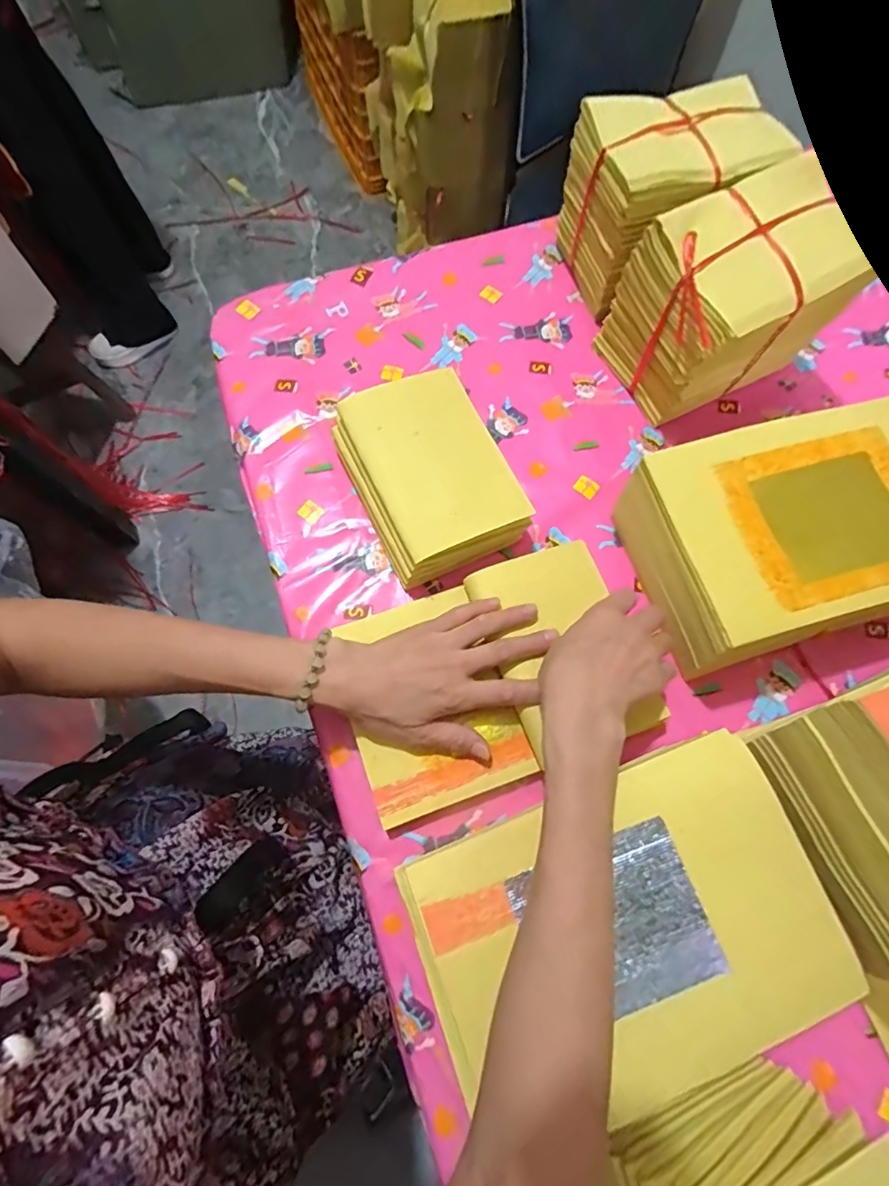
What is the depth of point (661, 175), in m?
0.46
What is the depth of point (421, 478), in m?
0.44
